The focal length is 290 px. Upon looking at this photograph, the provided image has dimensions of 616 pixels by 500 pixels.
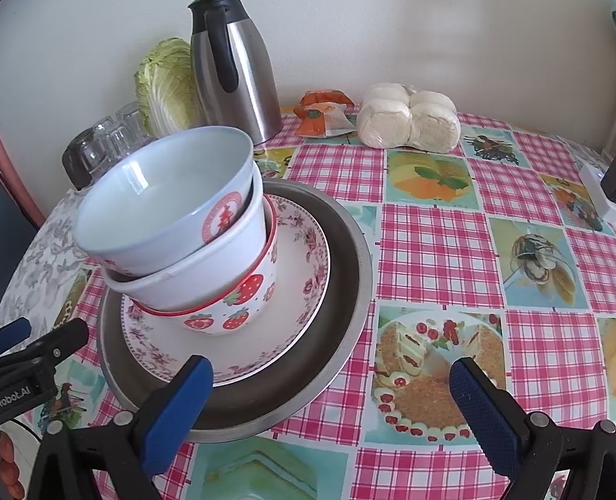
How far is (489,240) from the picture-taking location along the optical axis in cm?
25.9

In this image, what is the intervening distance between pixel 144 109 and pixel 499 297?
1.988 ft

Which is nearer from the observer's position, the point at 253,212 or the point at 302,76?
the point at 253,212

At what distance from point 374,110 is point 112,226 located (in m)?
0.33

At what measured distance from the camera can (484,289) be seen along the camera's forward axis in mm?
226

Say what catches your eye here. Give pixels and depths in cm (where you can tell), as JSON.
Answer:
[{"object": "pink-flowered plate", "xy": [295, 318]}, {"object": "pale blue bowl", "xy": [170, 207], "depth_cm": 15.9}, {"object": "table", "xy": [439, 244], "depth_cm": 26.5}, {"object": "plain white bowl", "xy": [212, 267], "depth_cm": 13.0}, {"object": "strawberry bowl", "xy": [240, 313], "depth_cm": 16.7}, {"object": "wide steel dish", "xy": [346, 281], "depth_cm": 18.8}]

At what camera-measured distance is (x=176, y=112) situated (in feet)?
1.41

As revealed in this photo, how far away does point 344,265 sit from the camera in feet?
0.64

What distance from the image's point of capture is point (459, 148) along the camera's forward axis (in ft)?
1.22

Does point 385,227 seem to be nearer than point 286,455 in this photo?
No

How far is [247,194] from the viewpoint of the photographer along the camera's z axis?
13.5 cm

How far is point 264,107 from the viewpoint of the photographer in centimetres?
41.4

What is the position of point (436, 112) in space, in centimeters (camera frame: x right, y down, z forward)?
(16.4, -18.6, 31.8)

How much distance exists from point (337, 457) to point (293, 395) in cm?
7.4

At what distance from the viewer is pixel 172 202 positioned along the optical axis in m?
0.16

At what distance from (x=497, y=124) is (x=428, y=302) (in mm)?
426

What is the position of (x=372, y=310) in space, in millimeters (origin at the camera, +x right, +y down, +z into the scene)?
(54, 51, 232)
